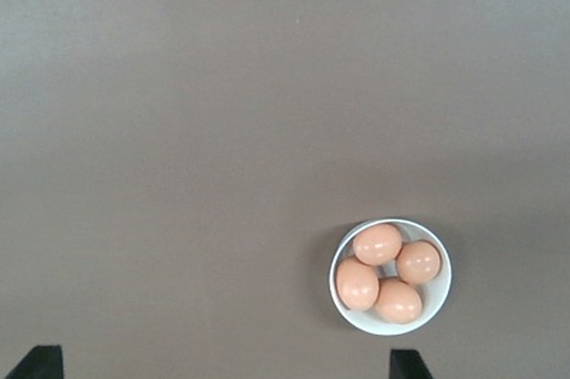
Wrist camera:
- What's the grasp width for the brown egg seen at (355,279)? Roughly is fine.
- It measures about 0.04 meters.
- How far is the bowl seen at (434,292) from where the picture was taken? Roughly is fine.
- Close to 0.54 meters.
